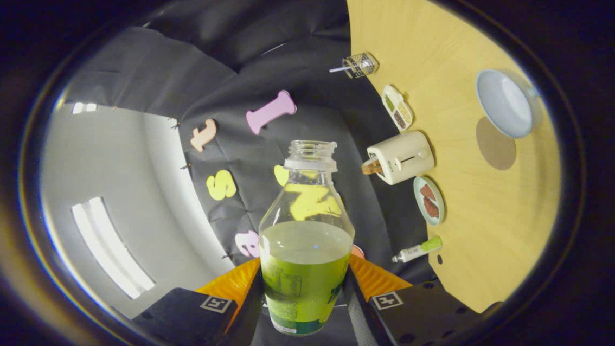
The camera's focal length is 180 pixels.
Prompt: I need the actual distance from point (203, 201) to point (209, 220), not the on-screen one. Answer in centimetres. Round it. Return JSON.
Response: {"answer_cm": 17}

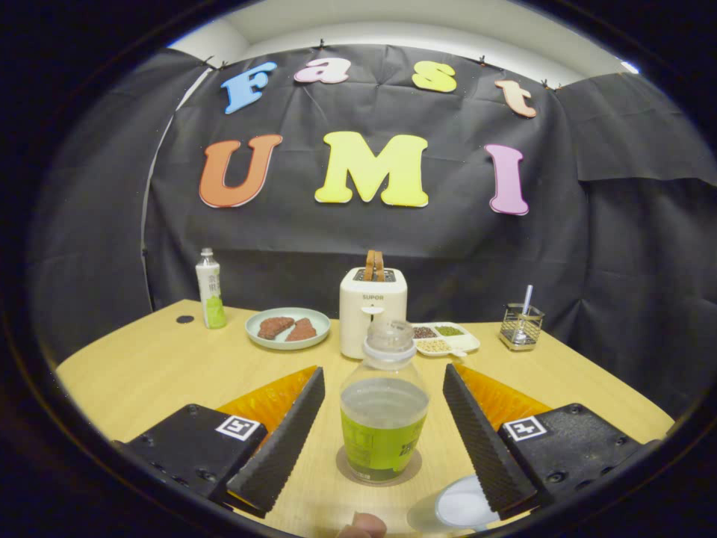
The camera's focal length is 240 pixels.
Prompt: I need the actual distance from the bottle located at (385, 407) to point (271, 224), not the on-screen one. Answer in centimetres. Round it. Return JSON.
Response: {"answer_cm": 68}

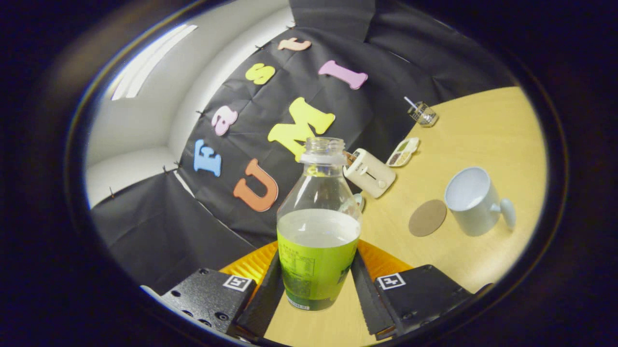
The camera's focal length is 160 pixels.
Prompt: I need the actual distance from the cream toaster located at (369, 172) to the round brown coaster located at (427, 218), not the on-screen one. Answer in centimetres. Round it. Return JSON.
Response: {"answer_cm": 28}

